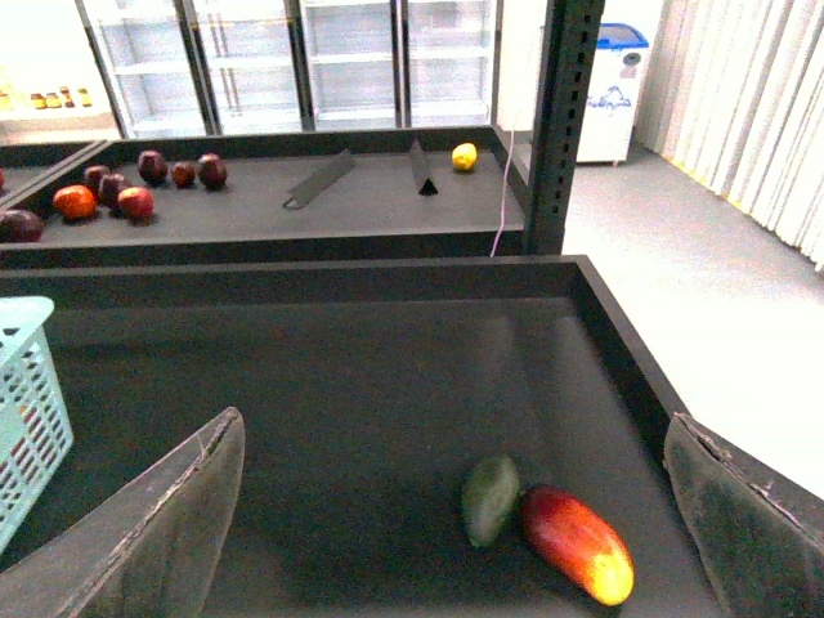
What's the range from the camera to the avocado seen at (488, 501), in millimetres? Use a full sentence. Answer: The camera sees the avocado seen at (488, 501) at a depth of 500 millimetres.
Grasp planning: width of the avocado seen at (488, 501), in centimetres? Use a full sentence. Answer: The real width of the avocado seen at (488, 501) is roughly 5.3 centimetres.
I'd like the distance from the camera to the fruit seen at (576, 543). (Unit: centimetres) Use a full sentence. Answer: Relative to the camera, the fruit seen at (576, 543) sits at a depth of 46.0 centimetres.
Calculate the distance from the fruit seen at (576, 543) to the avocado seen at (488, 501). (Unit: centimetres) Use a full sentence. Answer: A straight line from the fruit seen at (576, 543) to the avocado seen at (488, 501) would be 8.7 centimetres long.
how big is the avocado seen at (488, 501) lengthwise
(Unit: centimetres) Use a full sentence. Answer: At full length, the avocado seen at (488, 501) measures close to 9.4 centimetres.
